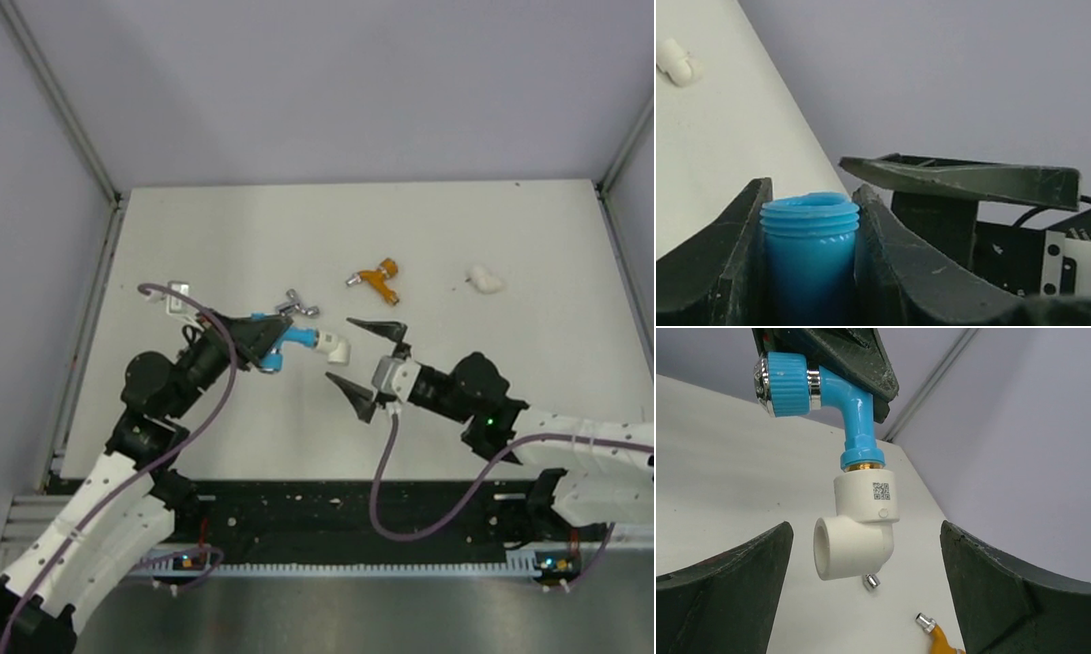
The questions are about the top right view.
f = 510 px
Which is the closer of the two, the loose elbow located at x=674, y=62 or the spot at x=974, y=92?
=> the loose elbow located at x=674, y=62
Which object, the spot at x=1030, y=18 or the spot at x=908, y=184, has more distance to the camera?
=> the spot at x=1030, y=18
Of the spot at x=733, y=188 and the spot at x=940, y=243, which sits deeper in the scene?
=> the spot at x=733, y=188
Give me the range from the camera to the spot at x=1087, y=41.
=> 30.6 inches
